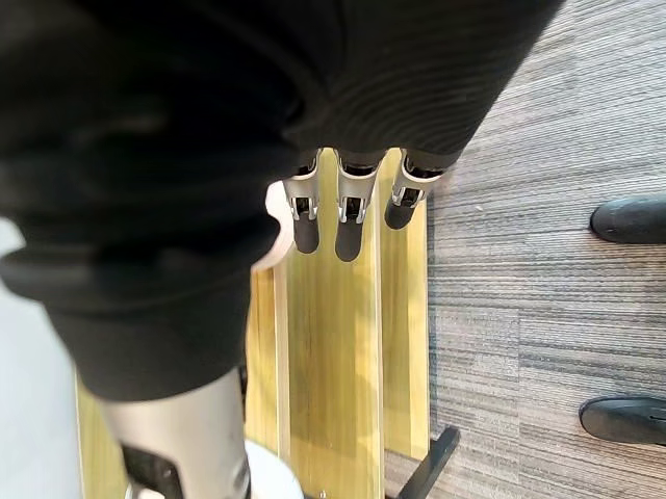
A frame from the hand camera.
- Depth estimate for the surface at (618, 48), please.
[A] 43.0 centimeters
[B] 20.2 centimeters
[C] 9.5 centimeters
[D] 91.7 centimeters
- A
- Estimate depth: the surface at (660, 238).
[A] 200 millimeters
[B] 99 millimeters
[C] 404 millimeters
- C
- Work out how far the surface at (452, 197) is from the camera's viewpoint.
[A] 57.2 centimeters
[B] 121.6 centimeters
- A
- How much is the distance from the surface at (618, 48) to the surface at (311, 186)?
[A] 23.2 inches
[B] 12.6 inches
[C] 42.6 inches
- A
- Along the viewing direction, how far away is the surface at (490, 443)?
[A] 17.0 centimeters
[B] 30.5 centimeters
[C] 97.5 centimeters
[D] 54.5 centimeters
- D
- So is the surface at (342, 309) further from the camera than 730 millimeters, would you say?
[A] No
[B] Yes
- A
